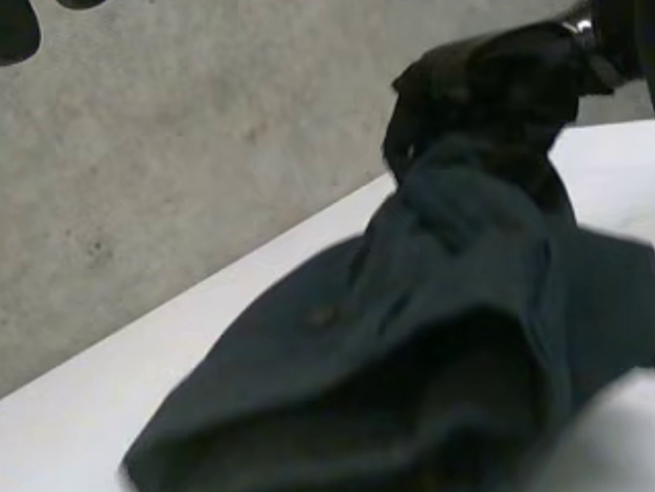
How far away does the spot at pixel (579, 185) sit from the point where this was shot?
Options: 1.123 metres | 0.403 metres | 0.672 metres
0.672 metres
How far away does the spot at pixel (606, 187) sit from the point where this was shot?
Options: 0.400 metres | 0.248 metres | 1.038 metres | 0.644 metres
0.644 metres
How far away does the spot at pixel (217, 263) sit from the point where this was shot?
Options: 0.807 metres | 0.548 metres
0.807 metres
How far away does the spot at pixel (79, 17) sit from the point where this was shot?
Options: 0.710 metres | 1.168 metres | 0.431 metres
0.710 metres
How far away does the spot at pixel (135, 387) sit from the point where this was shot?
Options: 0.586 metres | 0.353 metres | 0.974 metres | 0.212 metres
0.586 metres
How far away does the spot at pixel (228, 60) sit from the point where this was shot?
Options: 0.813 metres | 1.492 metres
0.813 metres
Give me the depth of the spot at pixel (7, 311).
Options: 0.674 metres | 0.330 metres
0.674 metres
